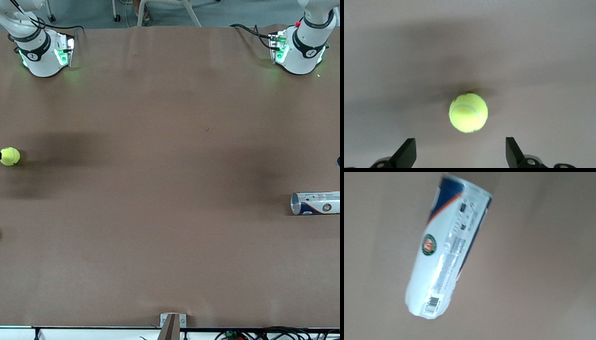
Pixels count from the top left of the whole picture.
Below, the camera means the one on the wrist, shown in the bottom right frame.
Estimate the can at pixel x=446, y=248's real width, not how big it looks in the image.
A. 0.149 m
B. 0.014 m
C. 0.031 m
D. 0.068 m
D
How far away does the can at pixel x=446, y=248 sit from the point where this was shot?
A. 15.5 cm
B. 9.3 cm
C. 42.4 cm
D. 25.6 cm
D
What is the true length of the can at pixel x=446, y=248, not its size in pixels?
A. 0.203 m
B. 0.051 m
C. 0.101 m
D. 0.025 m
A
